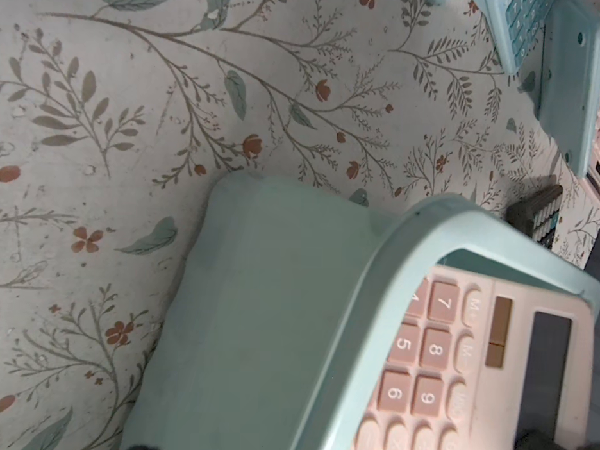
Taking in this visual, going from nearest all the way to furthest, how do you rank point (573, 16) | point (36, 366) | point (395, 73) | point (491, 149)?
point (36, 366) → point (395, 73) → point (573, 16) → point (491, 149)

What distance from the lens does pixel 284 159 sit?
252mm

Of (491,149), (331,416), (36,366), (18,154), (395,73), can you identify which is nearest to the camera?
(331,416)

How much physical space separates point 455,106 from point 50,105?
0.869 feet

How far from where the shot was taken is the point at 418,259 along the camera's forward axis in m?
0.109

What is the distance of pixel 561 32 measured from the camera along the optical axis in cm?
32.9

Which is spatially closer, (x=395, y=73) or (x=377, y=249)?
(x=377, y=249)

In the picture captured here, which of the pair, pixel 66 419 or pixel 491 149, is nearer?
pixel 66 419

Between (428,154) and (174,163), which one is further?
(428,154)

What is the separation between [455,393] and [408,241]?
0.120 m

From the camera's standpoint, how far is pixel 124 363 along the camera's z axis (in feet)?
0.777

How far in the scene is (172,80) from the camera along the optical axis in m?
0.205

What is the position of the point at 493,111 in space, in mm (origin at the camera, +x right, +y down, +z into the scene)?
(172, -94, 359)

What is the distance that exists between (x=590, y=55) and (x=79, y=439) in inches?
15.15

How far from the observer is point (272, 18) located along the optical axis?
22.1cm

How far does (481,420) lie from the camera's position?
0.197 metres

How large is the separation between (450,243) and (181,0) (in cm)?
15.5

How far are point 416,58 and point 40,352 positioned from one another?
0.858 feet

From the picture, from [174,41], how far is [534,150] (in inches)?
14.74

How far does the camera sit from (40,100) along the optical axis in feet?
0.595

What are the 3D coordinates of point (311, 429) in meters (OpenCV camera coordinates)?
(0.004, 0.050, 0.113)

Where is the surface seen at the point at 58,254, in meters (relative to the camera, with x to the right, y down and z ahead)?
(-0.101, 0.012, 0.203)

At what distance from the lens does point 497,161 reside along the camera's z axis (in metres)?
0.388
